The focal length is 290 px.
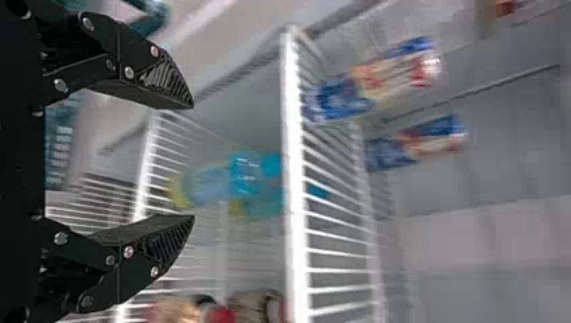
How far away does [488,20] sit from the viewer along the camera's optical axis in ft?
1.177

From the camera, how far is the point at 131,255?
128 millimetres

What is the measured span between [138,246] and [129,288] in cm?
1.7

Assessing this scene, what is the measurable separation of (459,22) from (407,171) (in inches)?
10.89

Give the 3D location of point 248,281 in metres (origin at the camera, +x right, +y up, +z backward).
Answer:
(-0.090, -0.263, -0.629)

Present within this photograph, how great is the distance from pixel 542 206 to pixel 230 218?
506 millimetres

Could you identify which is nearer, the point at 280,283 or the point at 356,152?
the point at 356,152

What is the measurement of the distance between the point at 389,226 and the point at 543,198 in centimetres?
22.7

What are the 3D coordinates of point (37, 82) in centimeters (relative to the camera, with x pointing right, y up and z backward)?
(-7.4, 2.3, -8.5)

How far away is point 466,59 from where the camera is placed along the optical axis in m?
0.425

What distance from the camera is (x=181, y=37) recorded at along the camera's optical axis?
0.374 metres

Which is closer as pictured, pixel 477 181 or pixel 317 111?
pixel 317 111

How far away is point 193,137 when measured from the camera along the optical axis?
587 millimetres

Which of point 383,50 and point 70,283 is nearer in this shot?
point 70,283

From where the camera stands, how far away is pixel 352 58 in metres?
0.416

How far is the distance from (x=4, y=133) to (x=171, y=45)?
347 mm

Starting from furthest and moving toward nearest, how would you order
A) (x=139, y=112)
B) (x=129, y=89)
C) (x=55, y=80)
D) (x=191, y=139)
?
(x=191, y=139) → (x=139, y=112) → (x=129, y=89) → (x=55, y=80)

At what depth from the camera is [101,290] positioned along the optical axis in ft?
0.365

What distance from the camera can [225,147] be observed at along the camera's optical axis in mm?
649

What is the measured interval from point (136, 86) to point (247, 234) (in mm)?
572

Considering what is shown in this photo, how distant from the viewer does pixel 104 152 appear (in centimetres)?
68.8

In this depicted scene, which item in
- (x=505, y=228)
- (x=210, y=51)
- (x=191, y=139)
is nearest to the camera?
(x=210, y=51)

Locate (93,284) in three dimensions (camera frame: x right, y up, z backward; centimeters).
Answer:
(-7.4, -4.7, -10.9)
